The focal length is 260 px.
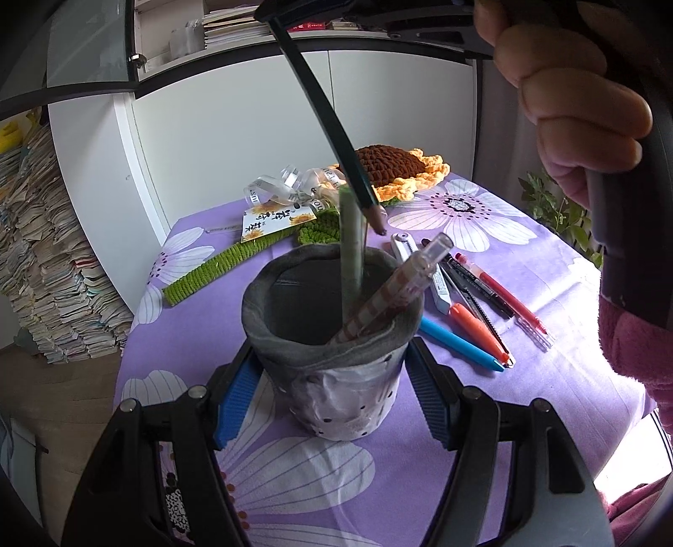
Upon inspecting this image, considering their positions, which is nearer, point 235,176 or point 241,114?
point 241,114

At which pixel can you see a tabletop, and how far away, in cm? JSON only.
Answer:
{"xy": [526, 261], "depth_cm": 24.9}

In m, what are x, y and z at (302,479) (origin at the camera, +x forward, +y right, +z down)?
(0.117, -0.021, 0.122)

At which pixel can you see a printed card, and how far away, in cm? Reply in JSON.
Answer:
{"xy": [276, 219], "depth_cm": 30.3}

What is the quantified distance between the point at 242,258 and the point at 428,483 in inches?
10.87

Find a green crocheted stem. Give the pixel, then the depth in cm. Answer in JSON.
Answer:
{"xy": [210, 269], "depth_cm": 26.1}

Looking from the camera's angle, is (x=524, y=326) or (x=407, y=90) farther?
(x=407, y=90)

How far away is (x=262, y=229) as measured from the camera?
0.290 m

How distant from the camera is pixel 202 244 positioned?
1.117ft

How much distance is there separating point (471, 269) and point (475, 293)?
0.034 meters

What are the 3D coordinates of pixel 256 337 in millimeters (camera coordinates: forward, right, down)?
(83, -28, 21)

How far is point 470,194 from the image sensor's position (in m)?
0.397

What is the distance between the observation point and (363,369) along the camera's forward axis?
0.081 metres

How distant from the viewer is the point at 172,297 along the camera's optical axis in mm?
237

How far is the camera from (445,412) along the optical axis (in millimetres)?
67

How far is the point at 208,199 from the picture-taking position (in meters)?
0.609

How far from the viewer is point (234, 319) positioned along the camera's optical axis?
0.223 metres

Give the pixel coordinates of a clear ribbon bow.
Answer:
[290,185]

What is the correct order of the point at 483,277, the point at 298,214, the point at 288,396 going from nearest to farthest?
the point at 288,396
the point at 483,277
the point at 298,214

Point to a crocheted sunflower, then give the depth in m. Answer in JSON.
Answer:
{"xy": [393, 164], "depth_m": 0.313}

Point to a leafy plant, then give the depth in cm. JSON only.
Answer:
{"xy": [551, 206], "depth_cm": 44.9}

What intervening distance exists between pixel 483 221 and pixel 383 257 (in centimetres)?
28.8

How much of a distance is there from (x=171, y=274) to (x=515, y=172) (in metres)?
0.997
